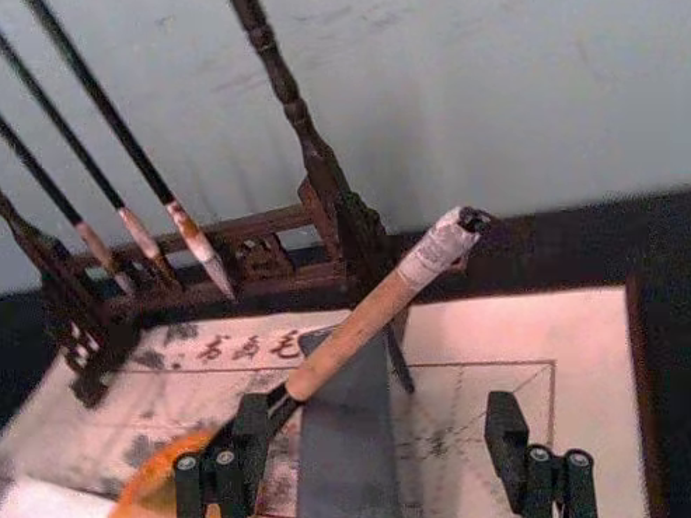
Which is the closer of the two, point (x=140, y=332) or point (x=663, y=480)? point (x=663, y=480)
For this image, determine the depth of point (x=582, y=370). Round it. Spell it out. eleven inches
Is point (x=559, y=105) farther from the camera than point (x=180, y=87)? Return a boolean. false
How far is point (x=360, y=308) from me, looking through this camera? Round it. Spell it out. nine inches
Could you work out the distance between point (x=559, y=105) and point (x=582, y=370)? Round it. Spell it out. seven inches
Check: point (x=70, y=230) nearer than 40 inches to camera? Return a boolean. true
What's the spatial distance between point (x=360, y=308) and point (x=70, y=230)? Round it. Spell it out. twenty inches
